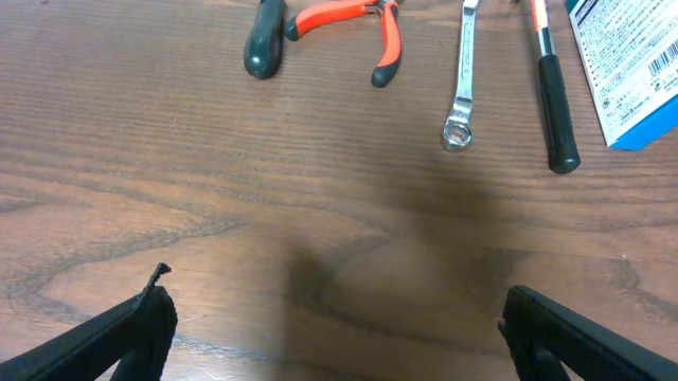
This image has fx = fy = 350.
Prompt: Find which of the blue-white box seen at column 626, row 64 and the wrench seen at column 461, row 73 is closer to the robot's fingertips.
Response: The wrench

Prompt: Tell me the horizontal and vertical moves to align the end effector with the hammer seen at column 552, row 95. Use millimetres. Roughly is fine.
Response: Right by 141 mm, up by 34 mm

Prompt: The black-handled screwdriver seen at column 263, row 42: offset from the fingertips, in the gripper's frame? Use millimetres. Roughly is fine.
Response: Left by 49 mm, up by 65 mm, forward by 175 mm

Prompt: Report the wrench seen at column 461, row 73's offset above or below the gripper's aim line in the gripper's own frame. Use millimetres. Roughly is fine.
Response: Up by 45 mm

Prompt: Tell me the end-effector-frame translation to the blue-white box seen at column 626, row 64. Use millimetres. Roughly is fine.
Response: Right by 178 mm, up by 54 mm, forward by 152 mm

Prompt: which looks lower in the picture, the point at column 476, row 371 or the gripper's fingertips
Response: The point at column 476, row 371

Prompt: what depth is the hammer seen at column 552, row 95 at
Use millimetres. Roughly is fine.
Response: 223 mm

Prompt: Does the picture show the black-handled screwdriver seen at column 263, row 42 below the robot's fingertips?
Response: No

